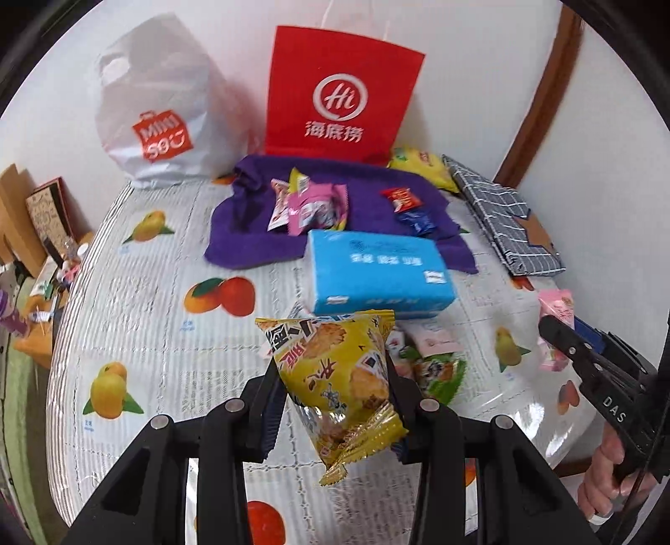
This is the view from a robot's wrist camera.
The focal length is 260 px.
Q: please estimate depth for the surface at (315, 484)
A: ~0.178 m.
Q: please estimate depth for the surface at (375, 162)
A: ~0.431 m.
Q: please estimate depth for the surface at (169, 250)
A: ~0.288 m.
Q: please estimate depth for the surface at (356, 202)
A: ~0.403 m.
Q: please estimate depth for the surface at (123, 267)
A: ~0.260 m.
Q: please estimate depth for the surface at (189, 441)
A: ~0.061 m.
